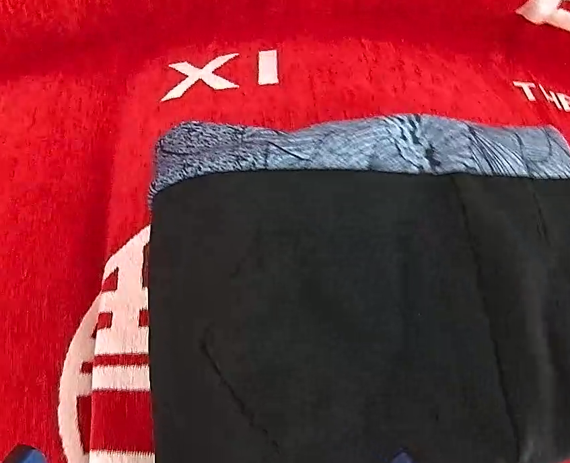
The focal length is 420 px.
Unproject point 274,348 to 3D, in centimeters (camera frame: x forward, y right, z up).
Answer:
(17.6, -0.4, -5.1)

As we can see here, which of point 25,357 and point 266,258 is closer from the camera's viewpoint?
point 266,258

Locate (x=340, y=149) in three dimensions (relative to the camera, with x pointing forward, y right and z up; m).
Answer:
(0.214, 0.029, 0.043)

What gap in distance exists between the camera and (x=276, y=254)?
0.191 m

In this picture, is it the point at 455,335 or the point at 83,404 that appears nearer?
the point at 455,335

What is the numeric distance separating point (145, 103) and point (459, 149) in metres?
0.268

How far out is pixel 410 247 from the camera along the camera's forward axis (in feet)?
0.667

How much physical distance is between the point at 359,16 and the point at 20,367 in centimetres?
42.2

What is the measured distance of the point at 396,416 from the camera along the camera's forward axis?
16.9 centimetres

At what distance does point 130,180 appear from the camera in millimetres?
325

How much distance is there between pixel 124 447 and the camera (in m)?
0.223

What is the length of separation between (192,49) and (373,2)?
179 millimetres

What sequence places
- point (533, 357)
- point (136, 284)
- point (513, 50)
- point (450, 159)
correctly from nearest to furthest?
point (533, 357) → point (450, 159) → point (136, 284) → point (513, 50)

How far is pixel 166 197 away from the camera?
0.658 feet

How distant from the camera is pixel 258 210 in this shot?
198 mm

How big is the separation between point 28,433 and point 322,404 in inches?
8.16

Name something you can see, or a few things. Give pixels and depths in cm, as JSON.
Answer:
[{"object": "red sofa cover", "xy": [11, 153], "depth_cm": 31.1}, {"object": "black pants", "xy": [355, 334], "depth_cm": 18.2}]

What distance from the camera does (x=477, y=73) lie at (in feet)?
1.261
